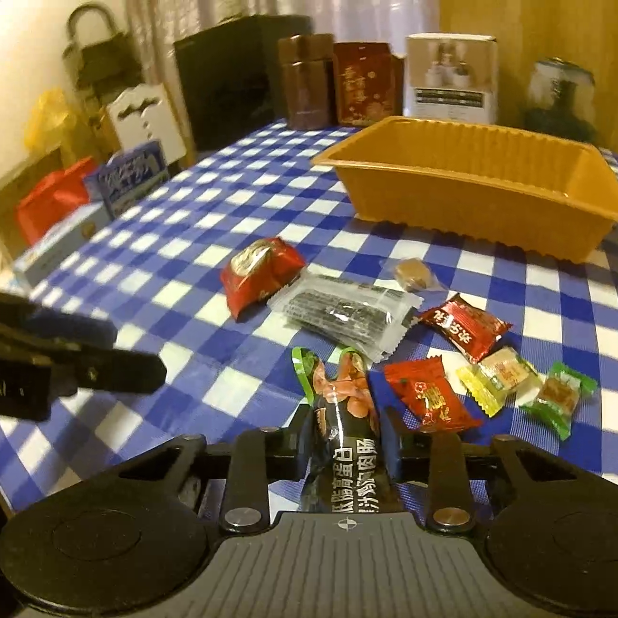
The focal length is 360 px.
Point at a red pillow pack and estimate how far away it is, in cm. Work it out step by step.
Position in the image: (259, 275)
Opposite edges: (225, 295), (295, 248)
Apparent size = √((295 - 225)² + (295 - 248)²) = 84 px
Real size ≈ 6.1 cm
Depth = focal length · real size / apparent size = 360 · 6.1 / 84 = 26.1 cm
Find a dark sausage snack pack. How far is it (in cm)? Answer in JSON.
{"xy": [342, 428], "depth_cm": 12.6}
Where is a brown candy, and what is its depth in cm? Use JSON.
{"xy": [411, 275], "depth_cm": 24.3}
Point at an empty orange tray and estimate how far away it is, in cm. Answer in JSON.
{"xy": [481, 209], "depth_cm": 25.9}
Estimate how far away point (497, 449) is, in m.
0.08
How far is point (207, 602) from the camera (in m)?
0.04
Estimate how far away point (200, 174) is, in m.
0.48
